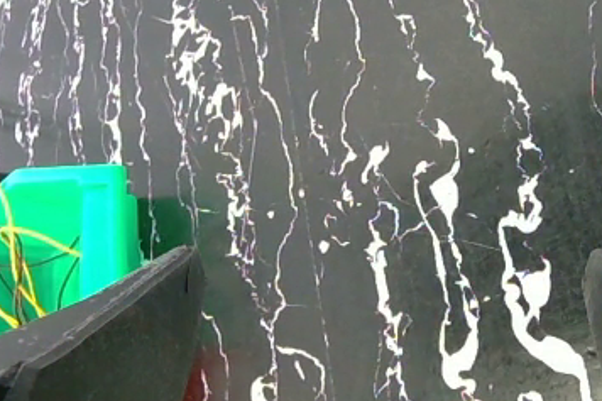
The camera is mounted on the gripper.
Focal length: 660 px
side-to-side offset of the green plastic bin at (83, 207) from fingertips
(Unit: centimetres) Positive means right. -20.5
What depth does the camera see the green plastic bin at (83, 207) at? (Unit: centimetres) 43.2
